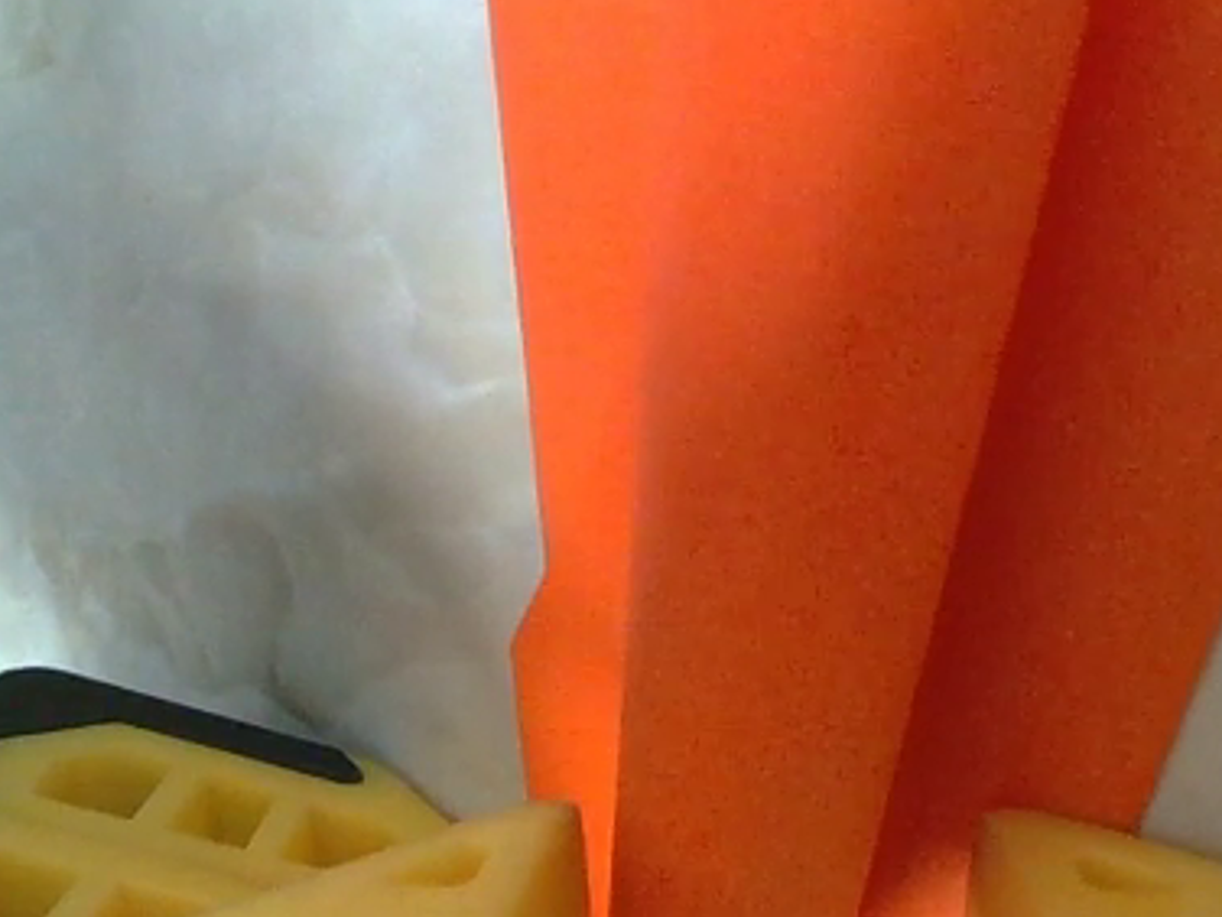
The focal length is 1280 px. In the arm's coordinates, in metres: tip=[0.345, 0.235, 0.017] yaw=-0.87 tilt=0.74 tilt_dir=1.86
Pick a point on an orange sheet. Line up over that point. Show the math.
Orange sheet: pixel (872, 596)
Spot straight below the gripper: (799, 867)
Offset right in the image ≈ 0.010 m
Offset up in the image ≈ 0.024 m
Image right, in the arm's axes = (cos(yaw), sin(yaw)) = (cos(-0.87), sin(-0.87)) = (0.645, -0.764)
Image up, in the arm's axes = (-sin(yaw), cos(yaw)) = (0.764, 0.645)
Move = offset right × image right + offset up × image up = 0.010 × (0.645, -0.764) + 0.024 × (0.764, 0.645) = (0.025, 0.008) m
Goal = tip + move = (0.345, 0.235) + (0.025, 0.008) = (0.370, 0.243) m
Length of the move = √(0.025² + 0.008²) = 0.026 m
Lined up before the move (within 0.02 m)? 0.026 ≥ 0.02, so no
